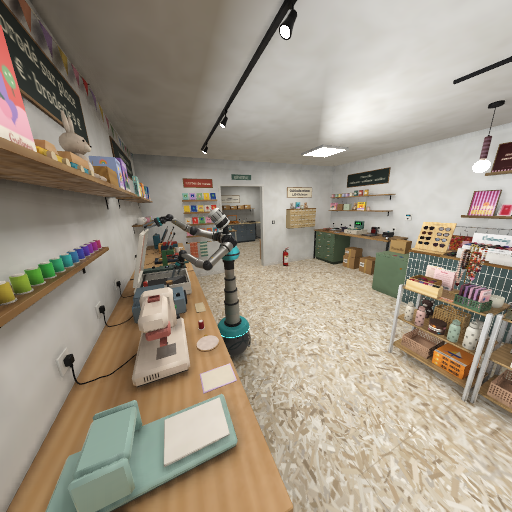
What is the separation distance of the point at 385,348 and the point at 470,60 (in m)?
2.675

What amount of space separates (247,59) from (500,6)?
1.444 meters

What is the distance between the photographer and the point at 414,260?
3033 millimetres

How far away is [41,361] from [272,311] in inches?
104.65

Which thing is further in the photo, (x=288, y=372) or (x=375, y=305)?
(x=375, y=305)

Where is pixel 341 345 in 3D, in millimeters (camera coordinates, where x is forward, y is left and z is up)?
(2322, -1019, -1067)

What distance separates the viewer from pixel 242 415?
29.00 inches

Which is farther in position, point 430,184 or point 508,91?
point 430,184

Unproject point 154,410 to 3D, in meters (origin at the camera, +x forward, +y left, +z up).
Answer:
(0.764, 0.398, -0.606)

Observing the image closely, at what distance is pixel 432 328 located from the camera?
1.810 metres

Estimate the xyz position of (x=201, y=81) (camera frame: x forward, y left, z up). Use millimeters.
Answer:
(1634, 457, 1464)

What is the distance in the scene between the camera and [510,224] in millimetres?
2847

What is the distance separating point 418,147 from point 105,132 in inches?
199.16

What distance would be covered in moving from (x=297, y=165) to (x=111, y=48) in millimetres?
4516

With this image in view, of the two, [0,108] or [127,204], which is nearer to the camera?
[0,108]

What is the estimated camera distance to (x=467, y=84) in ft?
5.875

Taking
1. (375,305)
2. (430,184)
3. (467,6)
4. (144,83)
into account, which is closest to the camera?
(467,6)

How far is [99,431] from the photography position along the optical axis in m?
0.561

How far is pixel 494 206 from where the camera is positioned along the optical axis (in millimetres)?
2938

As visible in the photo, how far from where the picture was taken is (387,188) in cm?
435.6

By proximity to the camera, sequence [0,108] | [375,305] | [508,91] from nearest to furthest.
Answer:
[0,108] < [508,91] < [375,305]

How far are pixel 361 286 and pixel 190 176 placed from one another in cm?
424.3

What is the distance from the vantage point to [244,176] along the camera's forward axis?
466.0cm
